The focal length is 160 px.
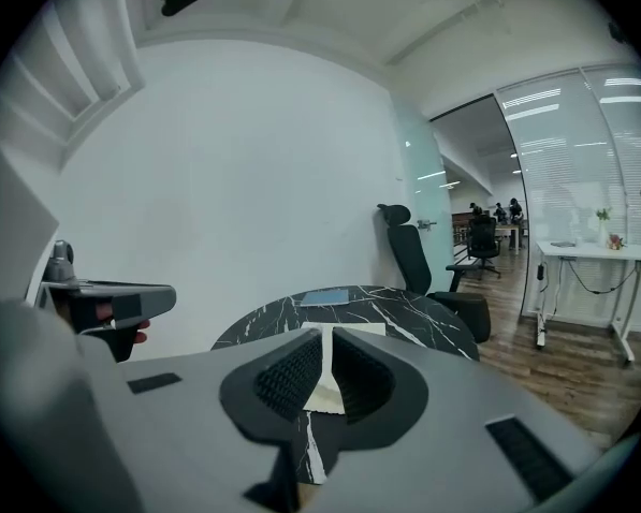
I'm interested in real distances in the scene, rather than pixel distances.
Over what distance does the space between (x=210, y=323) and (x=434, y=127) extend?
297.9 centimetres

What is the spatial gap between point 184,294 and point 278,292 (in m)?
0.451

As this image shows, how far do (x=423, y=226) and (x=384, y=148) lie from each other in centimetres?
73.9

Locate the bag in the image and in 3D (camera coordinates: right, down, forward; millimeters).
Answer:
(323,397), at (5, 274, 257)

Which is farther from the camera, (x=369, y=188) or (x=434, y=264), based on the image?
(x=434, y=264)

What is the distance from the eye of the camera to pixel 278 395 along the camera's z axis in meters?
0.064

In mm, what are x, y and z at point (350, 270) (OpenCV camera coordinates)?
(192, 94, 1019)

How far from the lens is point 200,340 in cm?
62.6

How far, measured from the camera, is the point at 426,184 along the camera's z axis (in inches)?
53.93

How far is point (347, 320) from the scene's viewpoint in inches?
21.02

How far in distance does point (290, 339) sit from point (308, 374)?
27mm

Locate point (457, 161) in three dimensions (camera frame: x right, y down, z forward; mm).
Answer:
(2598, -1776, 2186)

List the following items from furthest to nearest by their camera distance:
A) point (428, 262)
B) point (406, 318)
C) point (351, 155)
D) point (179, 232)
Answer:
point (428, 262), point (351, 155), point (179, 232), point (406, 318)

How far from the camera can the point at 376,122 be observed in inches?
42.69

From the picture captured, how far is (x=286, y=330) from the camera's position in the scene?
51.6cm

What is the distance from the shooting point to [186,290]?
599 millimetres

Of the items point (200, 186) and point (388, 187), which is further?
point (388, 187)

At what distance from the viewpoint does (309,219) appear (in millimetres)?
867
